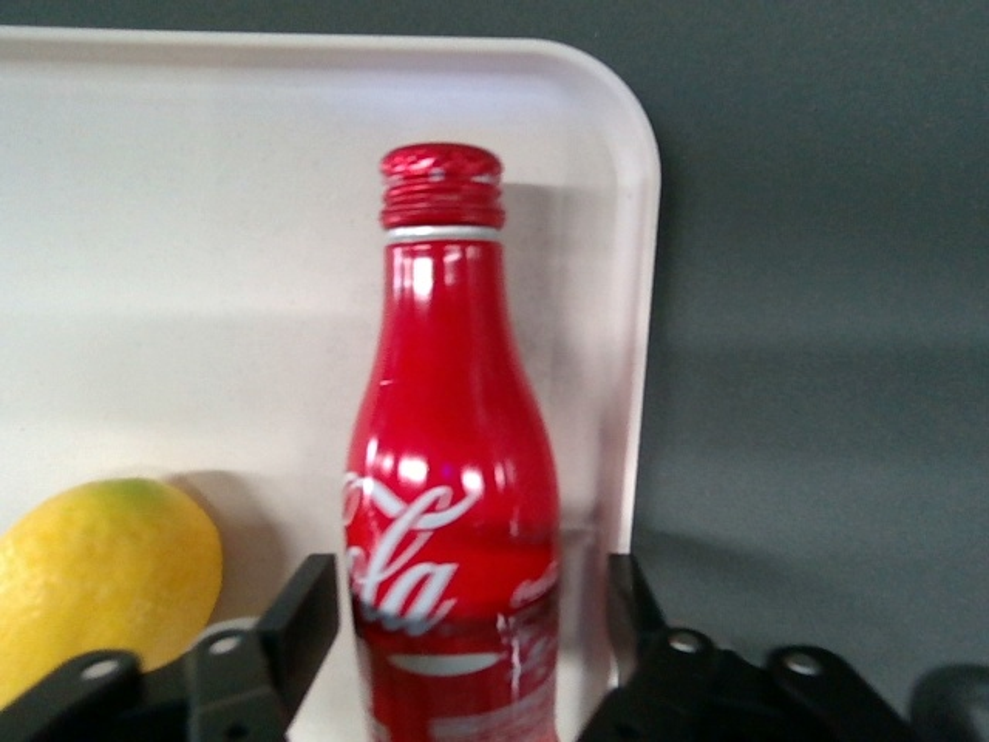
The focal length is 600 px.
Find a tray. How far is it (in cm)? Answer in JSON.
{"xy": [190, 186], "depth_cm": 17.2}
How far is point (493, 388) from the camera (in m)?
0.127
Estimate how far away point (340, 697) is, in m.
0.184
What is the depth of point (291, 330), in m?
0.174
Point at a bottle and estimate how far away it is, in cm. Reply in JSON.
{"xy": [452, 501], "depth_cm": 12.2}
